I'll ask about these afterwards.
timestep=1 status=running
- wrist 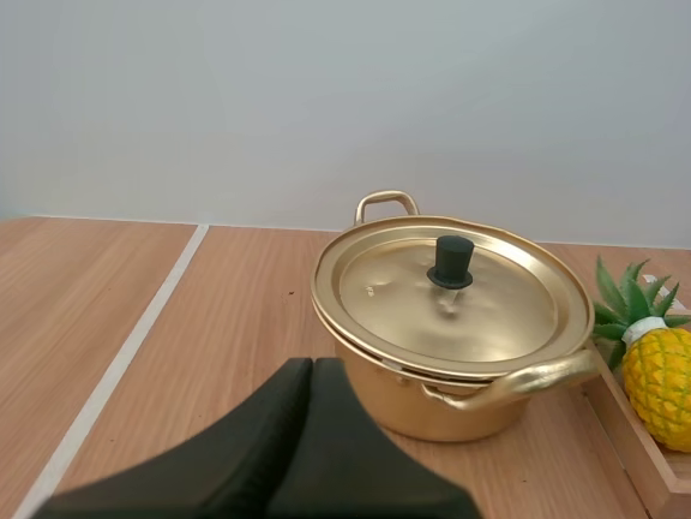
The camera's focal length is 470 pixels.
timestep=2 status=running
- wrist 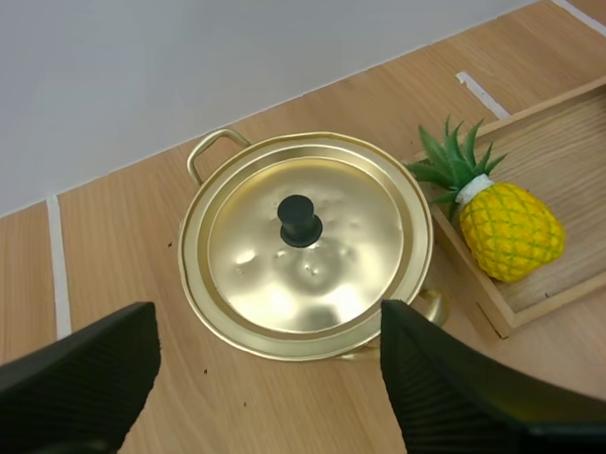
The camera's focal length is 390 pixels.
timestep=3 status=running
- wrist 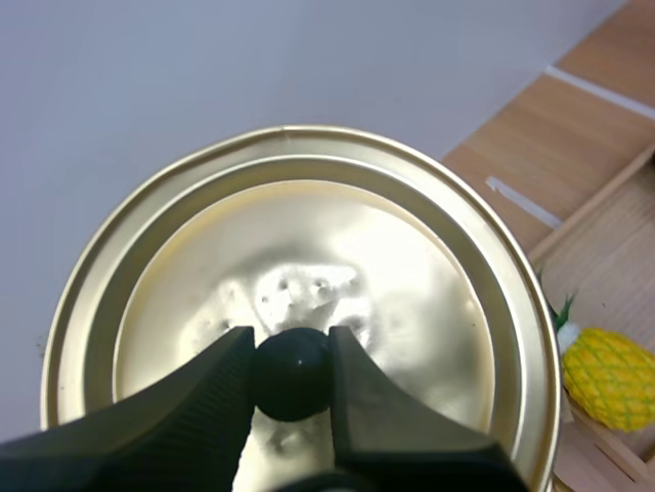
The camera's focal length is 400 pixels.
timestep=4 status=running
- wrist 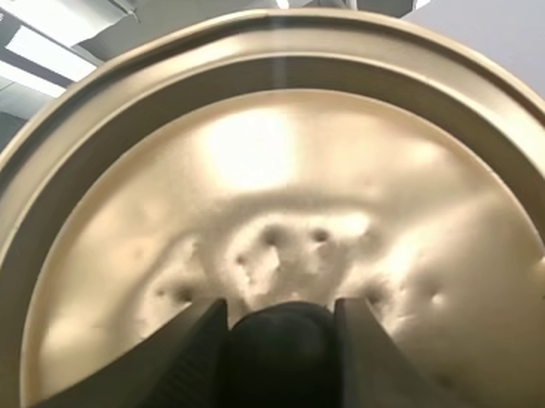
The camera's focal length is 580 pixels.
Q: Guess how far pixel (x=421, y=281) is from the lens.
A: It's about 14.8 cm away.
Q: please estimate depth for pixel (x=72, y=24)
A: That's 244.8 cm.
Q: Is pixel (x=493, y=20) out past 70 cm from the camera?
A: No.
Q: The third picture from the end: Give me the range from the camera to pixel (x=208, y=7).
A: Its depth is about 32.1 cm.
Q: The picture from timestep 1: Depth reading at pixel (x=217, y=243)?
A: 46.9 cm or so.
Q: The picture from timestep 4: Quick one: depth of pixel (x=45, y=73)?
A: Roughly 131.7 cm.
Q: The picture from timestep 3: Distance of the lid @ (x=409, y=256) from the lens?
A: Roughly 15.8 cm from the viewpoint.
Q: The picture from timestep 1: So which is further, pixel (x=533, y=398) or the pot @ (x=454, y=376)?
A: Pixel (x=533, y=398) is the farther one.
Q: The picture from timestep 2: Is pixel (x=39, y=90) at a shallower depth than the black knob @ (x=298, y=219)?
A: No.
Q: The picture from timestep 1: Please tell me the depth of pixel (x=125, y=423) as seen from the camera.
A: Pixel (x=125, y=423) sits about 27.8 cm away.
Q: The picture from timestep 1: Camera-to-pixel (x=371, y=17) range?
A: It's roughly 39.3 cm from the lens.
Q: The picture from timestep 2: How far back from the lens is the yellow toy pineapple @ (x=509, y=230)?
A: Roughly 25.3 cm.
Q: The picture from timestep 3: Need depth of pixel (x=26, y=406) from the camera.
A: Estimated at 30.7 cm.
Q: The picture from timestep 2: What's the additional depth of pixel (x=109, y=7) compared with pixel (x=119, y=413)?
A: It's 19.9 cm deeper.
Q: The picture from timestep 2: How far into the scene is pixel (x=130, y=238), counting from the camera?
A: I'd say 37.3 cm.
